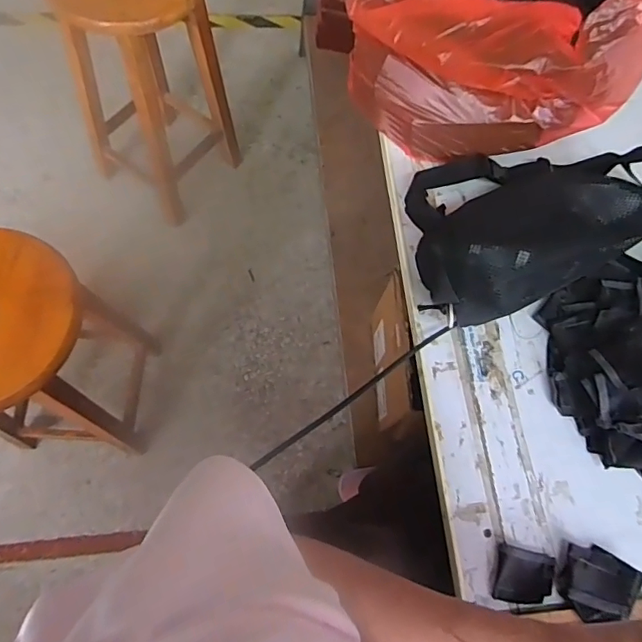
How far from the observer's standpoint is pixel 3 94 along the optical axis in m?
1.528

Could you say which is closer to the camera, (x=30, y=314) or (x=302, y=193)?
(x=30, y=314)

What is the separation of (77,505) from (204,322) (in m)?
0.526

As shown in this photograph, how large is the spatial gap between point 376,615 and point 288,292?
1.112 meters

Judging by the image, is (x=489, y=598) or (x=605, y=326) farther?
(x=605, y=326)

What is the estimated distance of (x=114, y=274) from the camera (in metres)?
1.442

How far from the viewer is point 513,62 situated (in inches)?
20.19

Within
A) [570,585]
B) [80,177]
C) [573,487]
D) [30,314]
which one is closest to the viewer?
[570,585]

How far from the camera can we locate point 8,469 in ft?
3.868

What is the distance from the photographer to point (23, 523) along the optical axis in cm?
116.8

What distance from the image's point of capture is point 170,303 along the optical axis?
4.549 ft

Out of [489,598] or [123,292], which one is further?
[123,292]

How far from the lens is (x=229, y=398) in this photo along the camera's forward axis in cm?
129.8

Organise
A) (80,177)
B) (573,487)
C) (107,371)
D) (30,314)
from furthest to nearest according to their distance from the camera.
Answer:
(80,177)
(107,371)
(30,314)
(573,487)

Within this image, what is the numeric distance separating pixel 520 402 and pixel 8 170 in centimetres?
155.2

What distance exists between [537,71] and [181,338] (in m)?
1.062

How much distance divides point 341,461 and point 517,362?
0.766m

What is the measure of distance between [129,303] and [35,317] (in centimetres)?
63.5

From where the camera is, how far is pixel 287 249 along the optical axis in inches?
57.19

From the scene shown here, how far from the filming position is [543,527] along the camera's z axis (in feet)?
1.658

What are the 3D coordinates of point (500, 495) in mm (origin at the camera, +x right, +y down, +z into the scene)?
(181, 175, 514)

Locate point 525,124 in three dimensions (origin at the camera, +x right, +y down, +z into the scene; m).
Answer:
(0.238, -0.228, 0.595)

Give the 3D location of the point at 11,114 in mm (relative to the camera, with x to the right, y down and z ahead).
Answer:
(-922, -615, 1526)
